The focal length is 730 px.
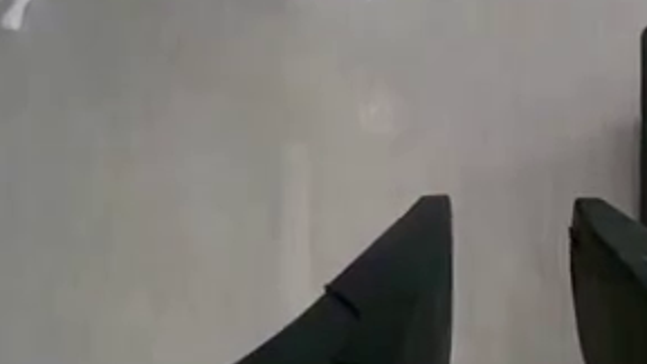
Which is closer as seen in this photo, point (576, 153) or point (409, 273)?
point (409, 273)

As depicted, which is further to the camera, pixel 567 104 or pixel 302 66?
pixel 302 66

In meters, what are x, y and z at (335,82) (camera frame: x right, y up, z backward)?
(0.006, 0.045, -0.329)

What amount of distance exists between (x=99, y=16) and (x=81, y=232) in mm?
102

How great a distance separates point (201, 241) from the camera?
31.6cm

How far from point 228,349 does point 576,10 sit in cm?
21.1

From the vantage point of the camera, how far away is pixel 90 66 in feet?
1.144

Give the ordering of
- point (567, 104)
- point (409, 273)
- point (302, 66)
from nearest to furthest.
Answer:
point (409, 273) < point (567, 104) < point (302, 66)

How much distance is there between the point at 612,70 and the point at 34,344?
0.863 ft

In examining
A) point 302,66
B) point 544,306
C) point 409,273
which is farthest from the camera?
point 302,66

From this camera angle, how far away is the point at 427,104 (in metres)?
0.320

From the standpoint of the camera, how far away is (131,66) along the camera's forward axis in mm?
346

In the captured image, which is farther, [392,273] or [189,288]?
[189,288]

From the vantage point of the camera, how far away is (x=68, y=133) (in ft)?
1.115

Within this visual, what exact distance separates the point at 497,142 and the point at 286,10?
117 mm

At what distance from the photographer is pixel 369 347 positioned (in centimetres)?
6.6

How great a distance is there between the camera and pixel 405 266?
0.082 m

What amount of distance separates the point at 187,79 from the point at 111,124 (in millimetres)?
37

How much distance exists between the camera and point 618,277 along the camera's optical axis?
8.1cm

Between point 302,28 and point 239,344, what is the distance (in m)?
0.141

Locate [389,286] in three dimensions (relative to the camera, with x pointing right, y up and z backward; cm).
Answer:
(0.7, -1.1, -7.7)

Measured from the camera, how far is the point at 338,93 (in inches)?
12.88

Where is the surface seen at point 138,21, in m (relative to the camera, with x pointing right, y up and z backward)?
(-0.084, 0.075, -0.353)
